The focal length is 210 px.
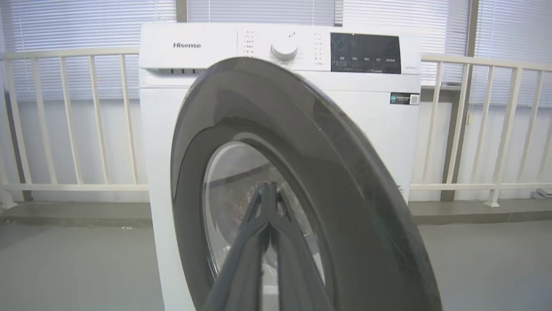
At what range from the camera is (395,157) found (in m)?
0.467

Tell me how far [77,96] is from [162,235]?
111.0 cm

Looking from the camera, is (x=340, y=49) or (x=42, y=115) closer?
(x=340, y=49)

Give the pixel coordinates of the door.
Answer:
(345, 194)

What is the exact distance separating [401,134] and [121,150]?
1.362 meters

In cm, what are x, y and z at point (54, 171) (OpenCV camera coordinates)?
(-126.6, 11.9, 116.4)

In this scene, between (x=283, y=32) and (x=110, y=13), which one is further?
(x=110, y=13)

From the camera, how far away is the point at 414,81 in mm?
458

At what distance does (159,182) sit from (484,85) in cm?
167.4

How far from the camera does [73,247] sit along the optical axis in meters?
0.958

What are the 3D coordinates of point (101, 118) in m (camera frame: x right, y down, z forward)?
(-0.955, -0.179, 1.147)

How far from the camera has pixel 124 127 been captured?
1169 millimetres

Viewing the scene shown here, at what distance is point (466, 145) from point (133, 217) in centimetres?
201.4

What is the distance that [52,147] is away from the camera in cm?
115.1

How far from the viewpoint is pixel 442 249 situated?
99.6cm

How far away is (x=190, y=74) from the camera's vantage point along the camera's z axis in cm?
43.3

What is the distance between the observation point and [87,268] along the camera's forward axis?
830 millimetres

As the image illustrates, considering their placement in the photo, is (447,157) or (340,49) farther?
(447,157)
